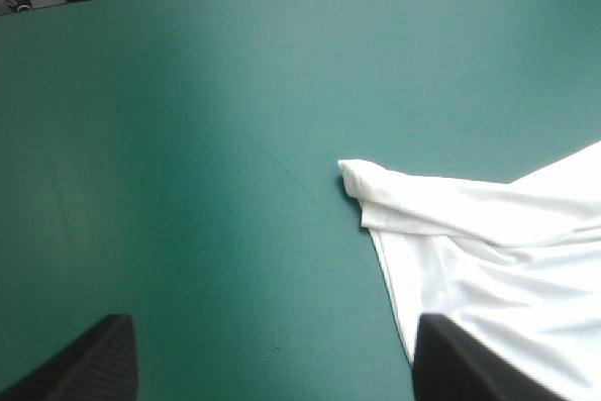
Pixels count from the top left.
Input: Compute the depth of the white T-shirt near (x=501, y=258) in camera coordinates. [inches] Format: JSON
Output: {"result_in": 17.0}
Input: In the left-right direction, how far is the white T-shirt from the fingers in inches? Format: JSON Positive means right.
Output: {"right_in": 7.7}
